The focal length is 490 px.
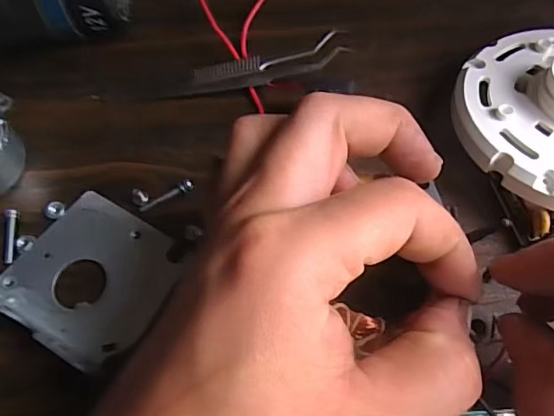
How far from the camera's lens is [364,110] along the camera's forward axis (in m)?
0.16

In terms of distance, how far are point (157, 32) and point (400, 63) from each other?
0.14m

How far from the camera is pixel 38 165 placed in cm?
26.4

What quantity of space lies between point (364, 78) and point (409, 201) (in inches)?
5.72

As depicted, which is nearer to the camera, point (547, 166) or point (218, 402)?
point (218, 402)

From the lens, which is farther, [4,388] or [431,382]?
[4,388]

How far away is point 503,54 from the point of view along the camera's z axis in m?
0.24

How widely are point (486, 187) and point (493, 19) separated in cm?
11.2

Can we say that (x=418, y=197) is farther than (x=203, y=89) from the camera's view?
No

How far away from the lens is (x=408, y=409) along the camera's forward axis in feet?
0.40

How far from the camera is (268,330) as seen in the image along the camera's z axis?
0.12 m

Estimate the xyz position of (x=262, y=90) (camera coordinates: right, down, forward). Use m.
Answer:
(-0.007, -0.062, 0.262)

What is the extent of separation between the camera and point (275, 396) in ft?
0.39

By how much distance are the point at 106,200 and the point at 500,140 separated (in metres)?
0.18

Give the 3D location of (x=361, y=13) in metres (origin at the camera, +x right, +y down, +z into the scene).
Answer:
(0.050, -0.115, 0.286)

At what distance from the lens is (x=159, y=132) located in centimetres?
26.1

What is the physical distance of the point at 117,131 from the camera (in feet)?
0.87

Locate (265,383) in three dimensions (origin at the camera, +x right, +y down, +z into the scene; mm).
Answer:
(-3, 43, 118)

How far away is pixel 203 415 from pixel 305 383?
1.03 inches

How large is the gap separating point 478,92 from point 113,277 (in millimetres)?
190

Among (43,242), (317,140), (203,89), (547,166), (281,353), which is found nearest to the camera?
(281,353)

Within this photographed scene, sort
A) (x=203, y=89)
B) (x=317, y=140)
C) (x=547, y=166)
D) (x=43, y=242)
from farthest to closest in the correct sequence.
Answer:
(x=203, y=89) → (x=43, y=242) → (x=547, y=166) → (x=317, y=140)

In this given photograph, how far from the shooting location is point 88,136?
0.27 metres
